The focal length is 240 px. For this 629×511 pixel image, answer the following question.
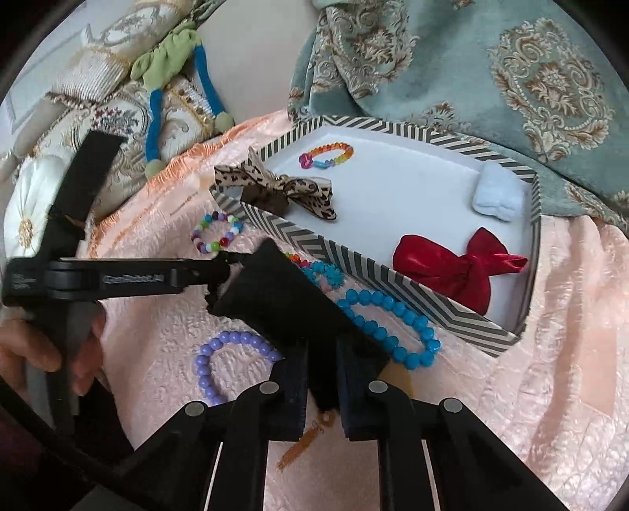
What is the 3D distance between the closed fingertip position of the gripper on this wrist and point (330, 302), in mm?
25

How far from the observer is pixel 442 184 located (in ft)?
0.755

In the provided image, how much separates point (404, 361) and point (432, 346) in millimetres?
20

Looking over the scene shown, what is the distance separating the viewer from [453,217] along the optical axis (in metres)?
0.199

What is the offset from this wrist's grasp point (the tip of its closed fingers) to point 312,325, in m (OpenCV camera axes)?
(-0.003, -0.012, 0.000)

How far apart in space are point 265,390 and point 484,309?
127mm

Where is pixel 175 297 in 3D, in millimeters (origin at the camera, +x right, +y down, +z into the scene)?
(-138, 17, 207)

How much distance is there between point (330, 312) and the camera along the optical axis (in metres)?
0.133

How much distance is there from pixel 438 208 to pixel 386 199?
0.054 meters

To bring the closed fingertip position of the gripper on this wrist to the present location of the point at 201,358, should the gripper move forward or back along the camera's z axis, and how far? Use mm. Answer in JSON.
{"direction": "forward", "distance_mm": 27}

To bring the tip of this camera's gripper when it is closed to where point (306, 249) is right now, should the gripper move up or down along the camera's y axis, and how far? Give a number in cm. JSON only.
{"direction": "up", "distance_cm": 6.1}

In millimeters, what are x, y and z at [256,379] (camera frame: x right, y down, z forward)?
(-40, 66, 148)

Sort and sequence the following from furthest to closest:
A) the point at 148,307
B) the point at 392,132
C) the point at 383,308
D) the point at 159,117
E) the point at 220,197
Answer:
the point at 159,117 → the point at 392,132 → the point at 220,197 → the point at 148,307 → the point at 383,308

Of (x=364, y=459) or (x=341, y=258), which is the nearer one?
(x=364, y=459)

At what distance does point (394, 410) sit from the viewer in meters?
0.064

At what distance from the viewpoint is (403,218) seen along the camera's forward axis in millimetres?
211

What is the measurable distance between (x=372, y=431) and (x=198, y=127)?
83.1 cm

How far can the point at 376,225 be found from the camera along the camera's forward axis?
21.2 cm

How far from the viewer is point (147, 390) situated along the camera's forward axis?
0.497 ft

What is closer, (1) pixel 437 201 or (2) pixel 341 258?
(2) pixel 341 258

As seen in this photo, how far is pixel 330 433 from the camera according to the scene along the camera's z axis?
120 mm

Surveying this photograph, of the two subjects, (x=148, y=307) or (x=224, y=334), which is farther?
(x=148, y=307)

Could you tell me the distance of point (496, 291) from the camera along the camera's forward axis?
0.487ft

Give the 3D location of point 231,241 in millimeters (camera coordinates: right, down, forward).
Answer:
(-89, -40, 239)

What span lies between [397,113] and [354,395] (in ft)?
1.336

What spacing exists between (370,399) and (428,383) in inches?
3.07

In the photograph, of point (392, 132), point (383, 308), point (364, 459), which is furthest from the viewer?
point (392, 132)
